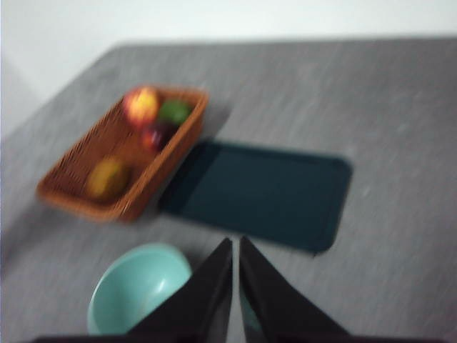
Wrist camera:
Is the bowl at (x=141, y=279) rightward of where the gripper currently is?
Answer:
No
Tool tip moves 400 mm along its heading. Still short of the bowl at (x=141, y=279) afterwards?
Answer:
No
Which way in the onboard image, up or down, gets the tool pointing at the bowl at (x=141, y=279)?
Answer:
Down
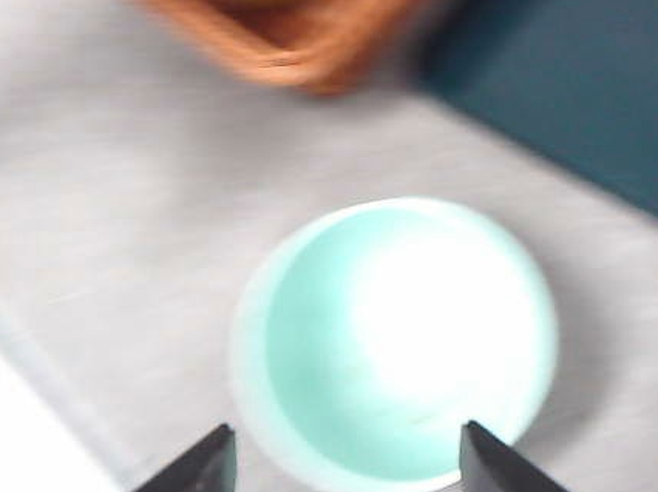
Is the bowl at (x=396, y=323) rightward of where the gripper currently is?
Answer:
Yes
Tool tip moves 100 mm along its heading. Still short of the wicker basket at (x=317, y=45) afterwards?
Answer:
Yes
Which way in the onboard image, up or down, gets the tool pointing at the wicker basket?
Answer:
Up
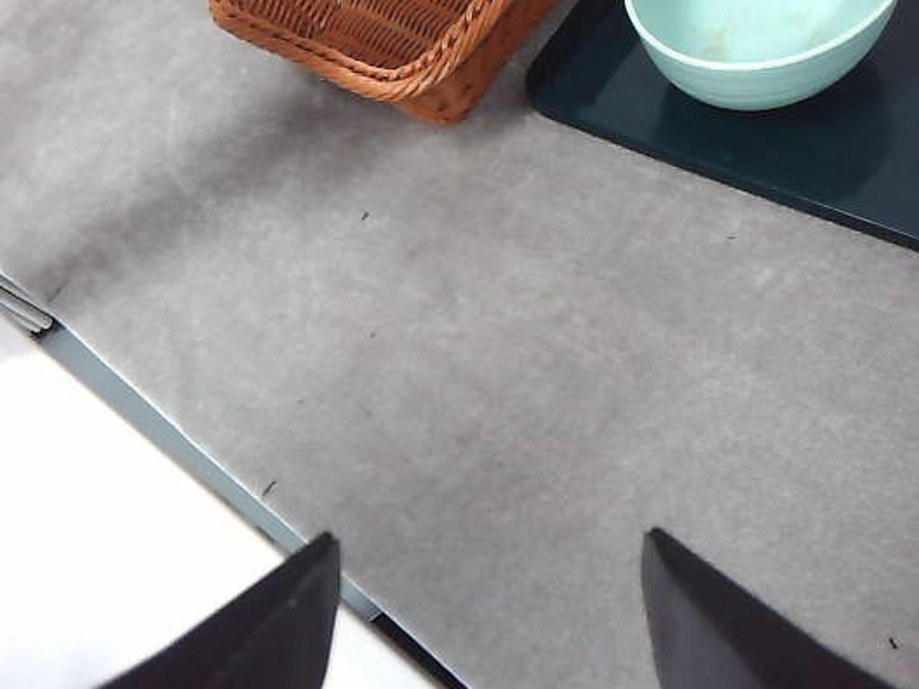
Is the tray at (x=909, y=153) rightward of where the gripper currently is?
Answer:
Yes
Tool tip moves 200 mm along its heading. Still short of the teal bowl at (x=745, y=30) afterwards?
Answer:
Yes
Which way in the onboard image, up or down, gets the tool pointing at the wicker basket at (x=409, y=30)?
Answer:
Up
